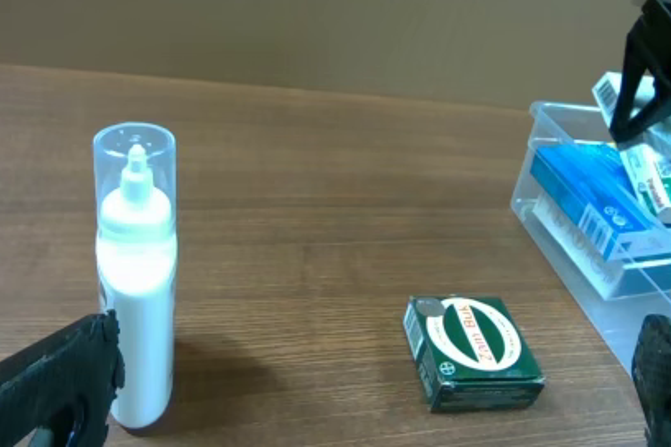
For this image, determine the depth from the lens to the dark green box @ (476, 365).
about 286 mm
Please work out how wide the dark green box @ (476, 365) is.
about 65 mm
